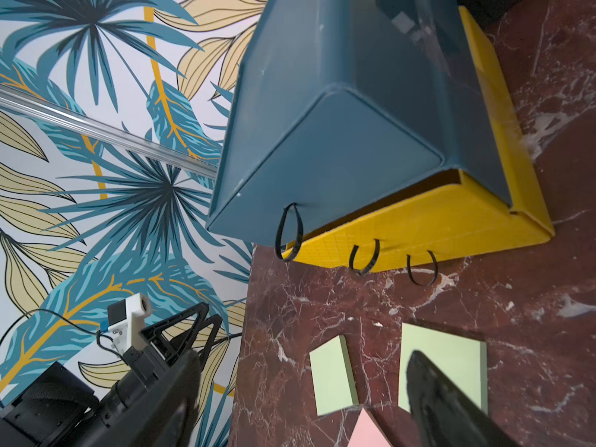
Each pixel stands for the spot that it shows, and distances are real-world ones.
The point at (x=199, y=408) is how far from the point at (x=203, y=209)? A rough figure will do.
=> About 20 inches.
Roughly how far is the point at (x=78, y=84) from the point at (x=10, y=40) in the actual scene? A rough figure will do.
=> About 4 inches.
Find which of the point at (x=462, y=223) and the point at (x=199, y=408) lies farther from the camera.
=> The point at (x=199, y=408).
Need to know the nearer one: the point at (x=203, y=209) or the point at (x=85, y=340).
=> The point at (x=85, y=340).
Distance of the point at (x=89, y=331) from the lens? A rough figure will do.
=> About 23 inches.
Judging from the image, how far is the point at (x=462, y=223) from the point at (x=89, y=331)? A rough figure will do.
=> About 30 inches.
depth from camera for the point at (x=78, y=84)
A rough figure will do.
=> About 23 inches.
